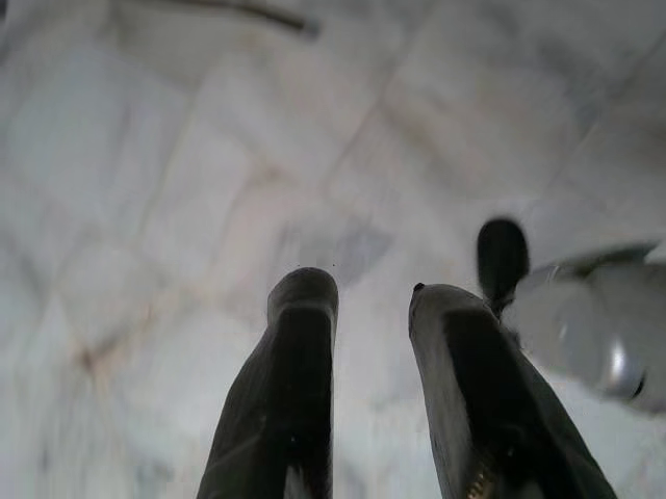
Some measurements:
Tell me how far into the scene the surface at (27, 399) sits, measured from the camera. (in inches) Around 33 in.
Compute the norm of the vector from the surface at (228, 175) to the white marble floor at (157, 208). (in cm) Around 16 cm.
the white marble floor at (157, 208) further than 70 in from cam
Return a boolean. False
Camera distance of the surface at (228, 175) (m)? Around 0.72 m.
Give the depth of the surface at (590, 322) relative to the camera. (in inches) Around 10 in.
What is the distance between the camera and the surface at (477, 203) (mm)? Around 633 mm.
